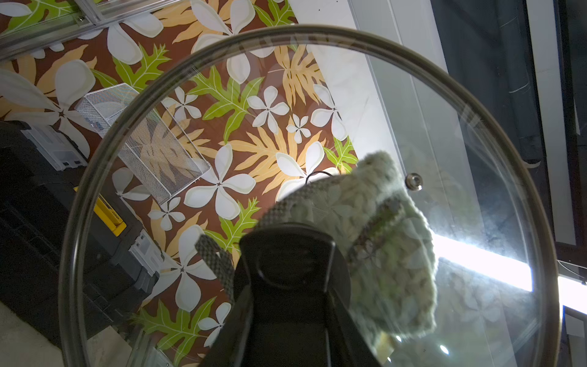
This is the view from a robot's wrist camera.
Question: depth from camera for the surface at column 532, row 37
Tell me briefly.
Answer: About 106.4 centimeters.

Question: Which is further off, the surface at column 269, row 29 or the surface at column 92, row 47? Answer in a sentence.
Answer: The surface at column 92, row 47 is the more distant one.

Question: Quick sanity check: the surface at column 323, row 121 more than 100 centimeters out from the camera?
Answer: no

Question: Relative to the surface at column 63, row 293, how far back does the surface at column 120, row 229 sit? Tell me briefly.
Answer: 34.3 centimeters farther.

Question: Is the gap between the camera and the surface at column 233, row 227 smaller than 100 centimeters?
Answer: yes

